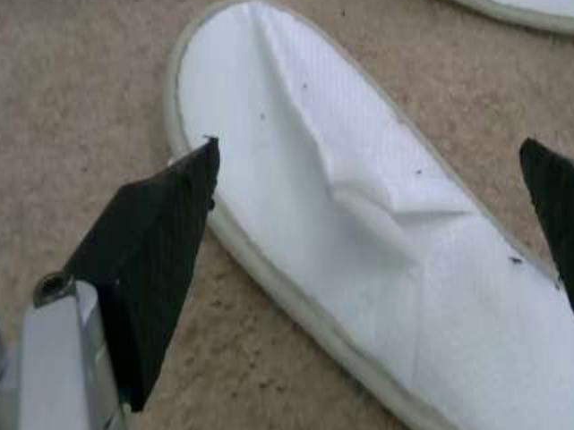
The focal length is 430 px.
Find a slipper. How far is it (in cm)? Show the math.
Pixel: (371, 239)
Edge pixels: (318, 343), (471, 194)
Apparent size = √((471 − 318)² + (343 − 194)²) = 214 px
Physical size ≈ 8.0 cm
Depth = focal length × physical size / apparent size = 430 × 8.0 / 214 = 16.1 cm
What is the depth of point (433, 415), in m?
0.144
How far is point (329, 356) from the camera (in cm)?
16.2
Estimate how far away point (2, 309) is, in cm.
15.6
